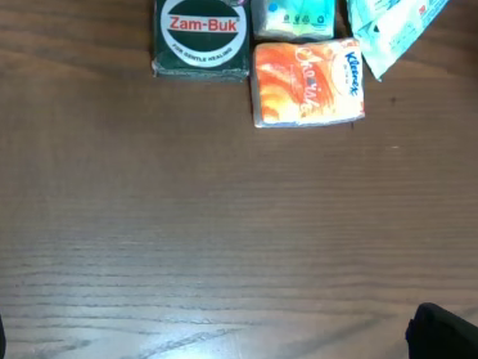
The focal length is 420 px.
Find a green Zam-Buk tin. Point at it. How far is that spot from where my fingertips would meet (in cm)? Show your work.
Where the fingertips would meet: pixel (199, 328), depth ≈ 9.5 cm
Green Zam-Buk tin: pixel (202, 10), depth ≈ 26.9 cm
Ahead = object depth - fingertip depth = 26.9 - 9.5 = 17.4 cm
Right of the fingertips ≈ 0.0 cm
Down from the fingertips ≈ -14.4 cm
Distance = sqrt(ahead^2 + right^2 + down^2) = sqrt(17.4^2 + 0.0^2 + (-14.4)^2) = 22.6 cm
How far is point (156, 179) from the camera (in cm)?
29.3
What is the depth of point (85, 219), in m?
0.287
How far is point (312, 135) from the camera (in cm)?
30.6
